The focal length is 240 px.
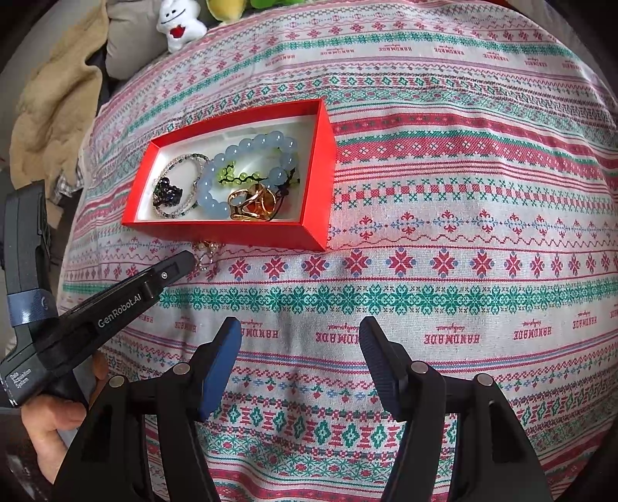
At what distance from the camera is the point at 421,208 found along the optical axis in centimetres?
16.5

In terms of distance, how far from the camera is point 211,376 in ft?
0.242

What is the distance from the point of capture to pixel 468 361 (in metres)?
0.130

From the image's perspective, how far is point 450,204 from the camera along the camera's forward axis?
0.156 metres

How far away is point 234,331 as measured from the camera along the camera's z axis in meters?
0.103

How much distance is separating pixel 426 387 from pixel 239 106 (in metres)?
0.304

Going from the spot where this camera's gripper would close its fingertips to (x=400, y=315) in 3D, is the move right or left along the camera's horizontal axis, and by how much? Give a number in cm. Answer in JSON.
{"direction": "right", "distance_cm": 6.6}

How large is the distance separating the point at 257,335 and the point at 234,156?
145 mm

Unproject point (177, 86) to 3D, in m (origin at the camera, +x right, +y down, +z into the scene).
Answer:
(-0.228, -0.317, 0.299)

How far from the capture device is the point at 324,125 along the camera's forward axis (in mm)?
154

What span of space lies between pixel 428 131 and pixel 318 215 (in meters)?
0.134

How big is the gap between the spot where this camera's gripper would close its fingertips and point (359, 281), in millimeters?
56

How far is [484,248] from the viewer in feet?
0.448

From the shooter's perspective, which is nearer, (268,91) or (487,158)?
(487,158)

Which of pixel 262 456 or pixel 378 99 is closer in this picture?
pixel 262 456

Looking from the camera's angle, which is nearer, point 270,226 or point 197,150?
point 270,226

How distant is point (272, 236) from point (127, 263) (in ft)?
0.677

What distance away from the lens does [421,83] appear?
0.610 ft

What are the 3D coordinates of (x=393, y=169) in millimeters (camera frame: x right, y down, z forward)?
(77, -78, 181)

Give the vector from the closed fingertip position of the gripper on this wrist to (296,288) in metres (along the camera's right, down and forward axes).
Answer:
(-0.006, -0.015, 0.051)

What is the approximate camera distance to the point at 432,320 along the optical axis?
146mm

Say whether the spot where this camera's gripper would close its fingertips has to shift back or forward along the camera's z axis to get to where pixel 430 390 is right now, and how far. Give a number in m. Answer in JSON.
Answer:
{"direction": "back", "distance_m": 0.069}

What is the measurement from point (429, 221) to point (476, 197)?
0.048 m

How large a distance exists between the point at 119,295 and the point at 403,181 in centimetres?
21.2

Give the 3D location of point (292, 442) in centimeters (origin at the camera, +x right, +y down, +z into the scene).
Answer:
(-0.8, 13.5, 13.9)
